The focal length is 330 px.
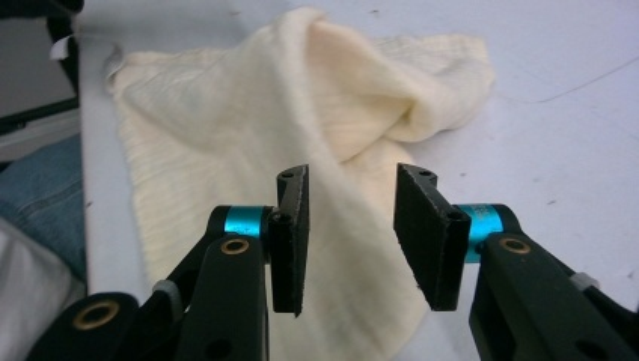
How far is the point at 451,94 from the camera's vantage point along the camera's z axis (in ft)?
0.578

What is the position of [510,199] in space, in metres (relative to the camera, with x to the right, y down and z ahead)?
(0.098, 0.010, 0.168)

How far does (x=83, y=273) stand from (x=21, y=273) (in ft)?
0.146

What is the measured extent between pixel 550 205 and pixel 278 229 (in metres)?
0.155

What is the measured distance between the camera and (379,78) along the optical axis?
0.163 metres

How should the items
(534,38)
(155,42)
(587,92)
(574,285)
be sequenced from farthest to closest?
(155,42) → (534,38) → (587,92) → (574,285)

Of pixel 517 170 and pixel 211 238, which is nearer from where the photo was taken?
pixel 211 238

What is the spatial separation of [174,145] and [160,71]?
9.1 centimetres

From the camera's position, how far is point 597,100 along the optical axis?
0.677 ft

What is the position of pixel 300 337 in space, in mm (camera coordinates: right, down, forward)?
(-8, 66, 136)

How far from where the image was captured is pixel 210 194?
186mm

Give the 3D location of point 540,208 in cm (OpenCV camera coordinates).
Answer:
(11.1, 1.4, 16.3)

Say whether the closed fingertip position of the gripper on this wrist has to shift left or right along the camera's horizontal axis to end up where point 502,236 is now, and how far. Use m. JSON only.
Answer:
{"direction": "right", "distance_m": 0.031}

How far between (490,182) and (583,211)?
0.044 m

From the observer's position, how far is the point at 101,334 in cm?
4.8

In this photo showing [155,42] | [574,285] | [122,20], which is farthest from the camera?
[122,20]

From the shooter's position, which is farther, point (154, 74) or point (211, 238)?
point (154, 74)

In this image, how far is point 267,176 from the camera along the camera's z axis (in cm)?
18.9

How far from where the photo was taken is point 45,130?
1158 mm

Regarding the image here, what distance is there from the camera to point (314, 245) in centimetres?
16.0

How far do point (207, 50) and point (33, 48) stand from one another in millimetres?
1675

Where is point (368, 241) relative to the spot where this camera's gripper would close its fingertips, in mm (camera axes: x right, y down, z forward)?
(15, 23, 47)

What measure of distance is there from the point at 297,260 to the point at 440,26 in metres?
0.271

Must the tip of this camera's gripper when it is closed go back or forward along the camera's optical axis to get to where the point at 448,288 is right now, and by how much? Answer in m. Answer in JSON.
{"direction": "back", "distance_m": 0.036}

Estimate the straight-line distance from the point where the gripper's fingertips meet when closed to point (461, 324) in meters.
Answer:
0.076

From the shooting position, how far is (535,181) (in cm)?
17.3

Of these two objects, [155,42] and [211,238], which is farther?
[155,42]
